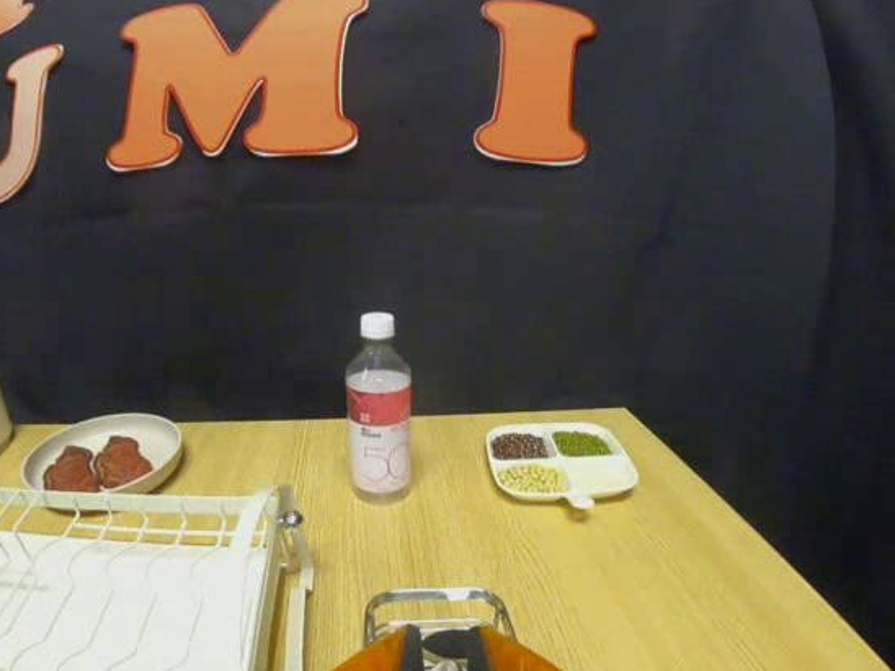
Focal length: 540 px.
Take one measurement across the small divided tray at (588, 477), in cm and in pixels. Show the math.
True span ≈ 14.7 cm
Opposite edges: (490, 465), (634, 465)
Span in pixels = 634 - 490 = 144 px
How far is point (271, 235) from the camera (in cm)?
62.0
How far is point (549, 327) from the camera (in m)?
0.724
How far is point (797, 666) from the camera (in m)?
0.263
